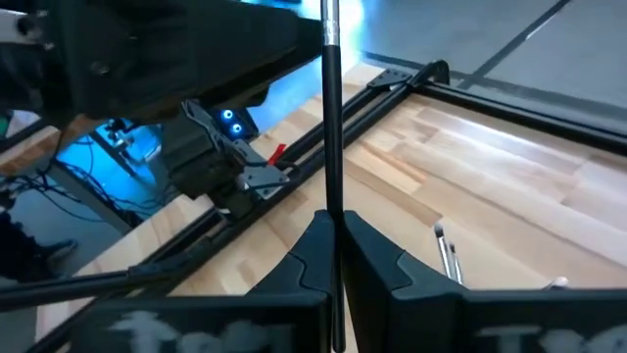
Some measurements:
Relative to the camera, point (349, 152) sits at a depth of 52.8 cm.
Taking depth into account, point (65, 326) and point (232, 103) are 51.2 cm apart.
The range from the camera to point (402, 183) is 44.6 cm.
Relative to the camera, point (448, 41) sits at a depth of 230.3 cm.
